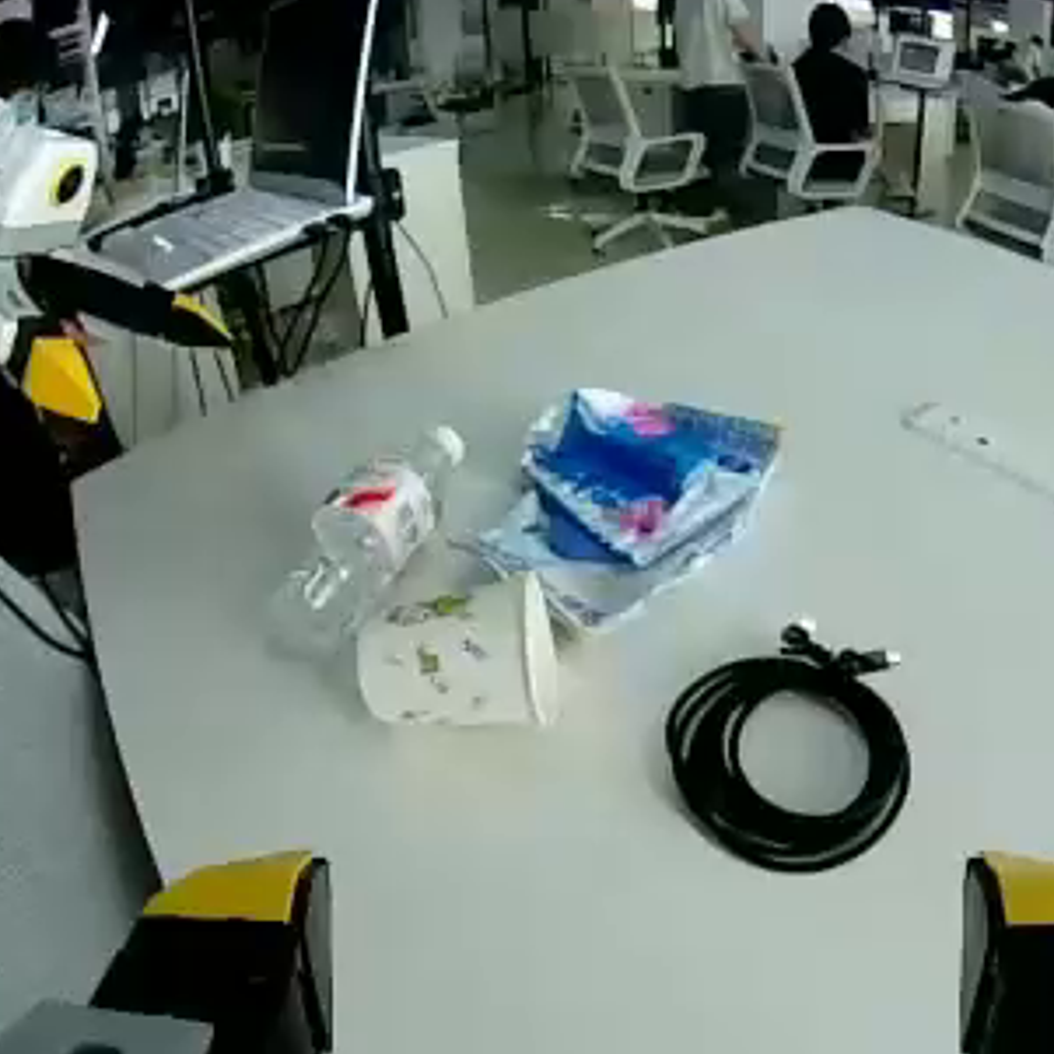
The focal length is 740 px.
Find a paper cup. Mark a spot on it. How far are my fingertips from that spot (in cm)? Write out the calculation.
Where the fingertips would meet: pixel (691, 835), depth ≈ 12.8 cm
Paper cup: pixel (463, 660), depth ≈ 30.6 cm
Ahead = object depth - fingertip depth = 30.6 - 12.8 = 17.8 cm
Right of the fingertips ≈ -8.2 cm
Down from the fingertips ≈ -0.2 cm
Distance = √(ahead² + right² + down²) = √(17.8² + (-8.2)² + (-0.2)²) = 19.6 cm
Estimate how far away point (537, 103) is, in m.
4.764
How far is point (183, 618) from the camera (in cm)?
40.0
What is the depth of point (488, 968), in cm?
24.7
